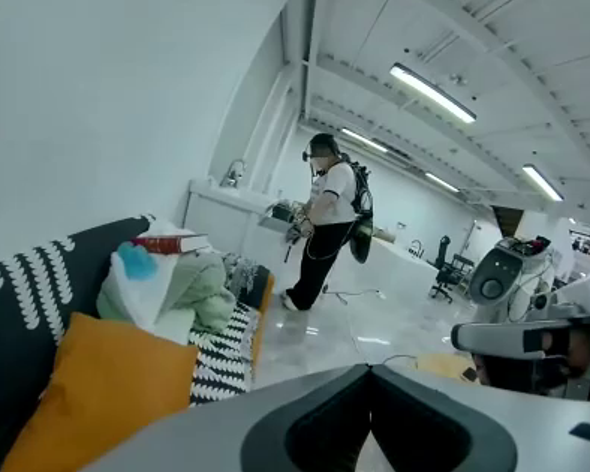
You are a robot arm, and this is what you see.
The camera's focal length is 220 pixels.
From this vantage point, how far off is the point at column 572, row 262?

about 225 centimeters

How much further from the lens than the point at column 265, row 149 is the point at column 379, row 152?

about 85 centimeters

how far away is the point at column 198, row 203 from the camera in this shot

about 146 centimeters

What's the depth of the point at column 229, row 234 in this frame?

about 150 centimeters

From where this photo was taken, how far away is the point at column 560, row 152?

about 160 centimeters

